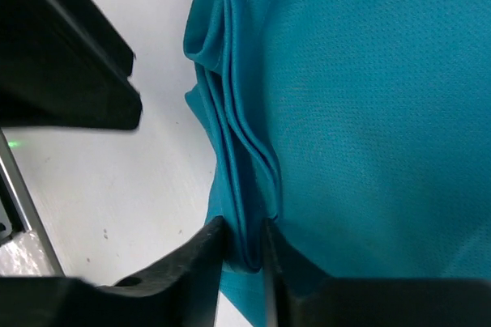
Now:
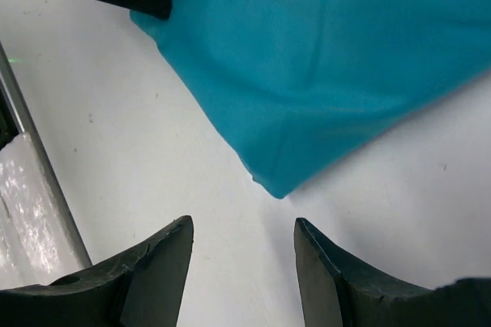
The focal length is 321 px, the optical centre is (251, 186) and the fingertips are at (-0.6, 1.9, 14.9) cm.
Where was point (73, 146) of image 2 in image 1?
[85, 256]
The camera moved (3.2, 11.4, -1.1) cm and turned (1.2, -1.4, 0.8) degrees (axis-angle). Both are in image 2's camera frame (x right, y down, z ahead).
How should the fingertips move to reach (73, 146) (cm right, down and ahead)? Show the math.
In image 1: (85, 256)
Lens distortion: small
With the camera's turn undone = (85, 256) rotated by (-1.2, 1.4, -0.8) degrees = (95, 264)
Parallax in y = 264 − 146 = 118 px
Pixels from centre = 264 − 186 = 78 px
Depth = (focal length × move down − pixels from centre × move ahead) ÷ parallax = (321 × 11.4 − 78 × (-1.1)) ÷ 118 = (3659.4 − (-85.8)) ÷ 118 = 3745.2 ÷ 118 = 31.7 cm
Right of the camera ≈ -17.7 cm
Down from the camera ≈ -4.0 cm
Offset = (right, down, depth) − fingertips = (-17.7, -4.0, 31.7) − (-0.6, 1.9, 14.9) = (-17.1, -5.9, 16.8) cm
If I closed now, would that point be between the fingertips? no
